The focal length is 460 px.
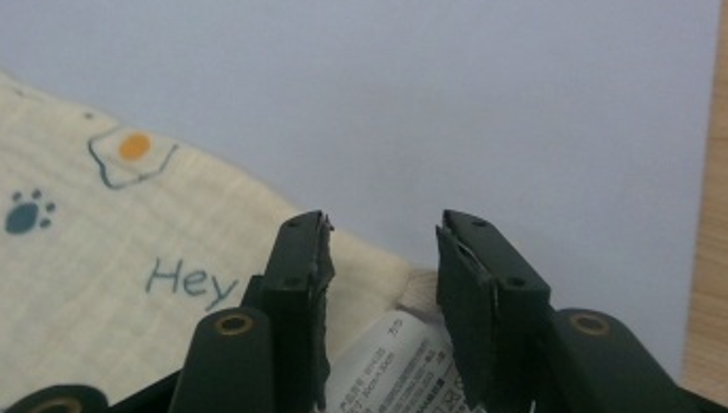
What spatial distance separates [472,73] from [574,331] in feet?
0.385

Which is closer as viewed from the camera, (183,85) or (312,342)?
(312,342)

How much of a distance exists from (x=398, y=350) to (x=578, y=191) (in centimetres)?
8.0

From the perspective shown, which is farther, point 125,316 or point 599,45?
point 599,45

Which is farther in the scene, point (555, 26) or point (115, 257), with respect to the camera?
point (555, 26)

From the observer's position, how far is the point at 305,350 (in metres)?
0.073

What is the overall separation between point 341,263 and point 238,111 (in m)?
0.083

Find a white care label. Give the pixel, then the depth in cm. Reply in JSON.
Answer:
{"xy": [405, 390], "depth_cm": 8.7}

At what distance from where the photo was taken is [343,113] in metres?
0.158

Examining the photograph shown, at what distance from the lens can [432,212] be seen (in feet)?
0.446

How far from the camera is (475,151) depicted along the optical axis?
5.80 inches

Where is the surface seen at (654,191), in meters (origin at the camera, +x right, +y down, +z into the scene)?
(0.085, -0.004, 0.137)

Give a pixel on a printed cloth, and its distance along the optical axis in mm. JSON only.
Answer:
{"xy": [56, 286], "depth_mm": 102}

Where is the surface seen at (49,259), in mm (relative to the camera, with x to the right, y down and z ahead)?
(-77, 13, 108)

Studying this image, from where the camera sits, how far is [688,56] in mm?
166

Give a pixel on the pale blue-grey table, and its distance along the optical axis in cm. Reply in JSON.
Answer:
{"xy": [447, 85], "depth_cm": 16.3}

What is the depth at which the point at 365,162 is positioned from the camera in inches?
5.79

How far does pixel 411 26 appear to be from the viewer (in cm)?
18.0

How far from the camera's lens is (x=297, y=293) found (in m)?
0.072

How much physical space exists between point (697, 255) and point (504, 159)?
6.6 cm
